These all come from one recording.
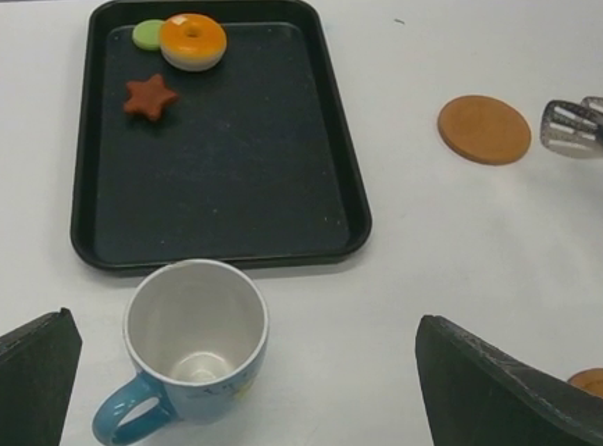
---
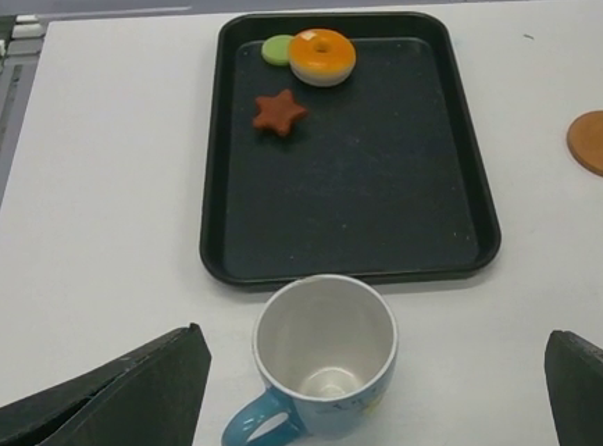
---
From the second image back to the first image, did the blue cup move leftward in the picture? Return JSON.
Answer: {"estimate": "yes"}
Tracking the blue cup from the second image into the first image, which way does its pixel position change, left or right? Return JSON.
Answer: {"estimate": "left"}
